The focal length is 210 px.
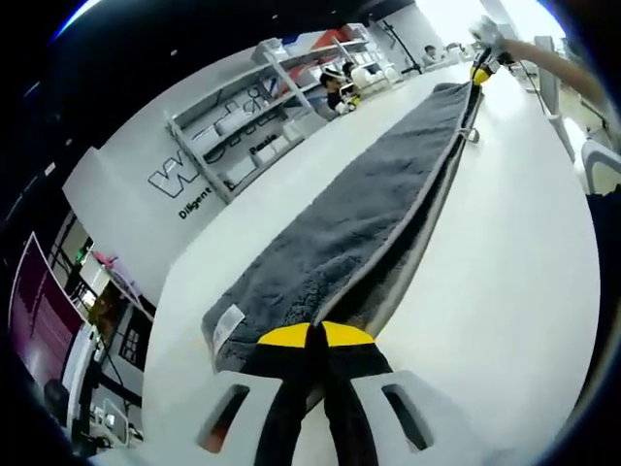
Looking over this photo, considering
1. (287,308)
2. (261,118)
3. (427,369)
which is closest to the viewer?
(427,369)

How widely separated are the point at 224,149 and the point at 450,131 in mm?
2804

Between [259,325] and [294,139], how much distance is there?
2.692 m

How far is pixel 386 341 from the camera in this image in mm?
100

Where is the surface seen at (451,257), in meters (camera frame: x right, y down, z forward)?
(0.089, 0.016, 0.112)

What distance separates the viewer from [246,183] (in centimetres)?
215.9

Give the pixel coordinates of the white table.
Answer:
(505, 252)

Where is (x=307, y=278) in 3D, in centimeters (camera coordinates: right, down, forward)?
(-0.6, 3.6, 16.5)

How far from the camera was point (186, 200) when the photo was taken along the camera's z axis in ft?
7.364

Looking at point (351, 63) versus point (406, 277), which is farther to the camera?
point (351, 63)

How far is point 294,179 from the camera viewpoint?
520mm

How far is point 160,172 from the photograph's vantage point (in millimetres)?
1992

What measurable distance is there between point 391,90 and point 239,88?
2.267 meters

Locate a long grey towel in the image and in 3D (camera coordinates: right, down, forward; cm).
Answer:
(359, 214), at (4.4, -1.8, 19.5)

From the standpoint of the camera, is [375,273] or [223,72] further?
[223,72]

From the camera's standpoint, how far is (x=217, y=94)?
1.888 meters

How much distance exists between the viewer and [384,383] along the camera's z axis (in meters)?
0.060

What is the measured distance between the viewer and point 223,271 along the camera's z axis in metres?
0.332

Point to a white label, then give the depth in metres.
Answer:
[226, 323], 0.162 metres

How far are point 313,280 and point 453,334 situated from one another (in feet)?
0.351
